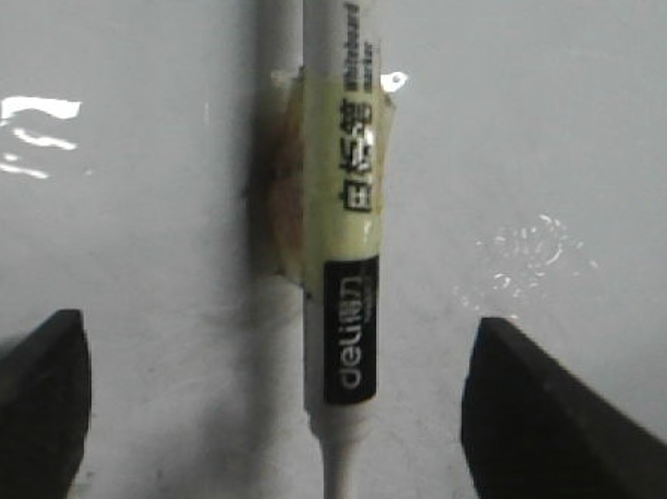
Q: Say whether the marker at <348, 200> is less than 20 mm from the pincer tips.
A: no
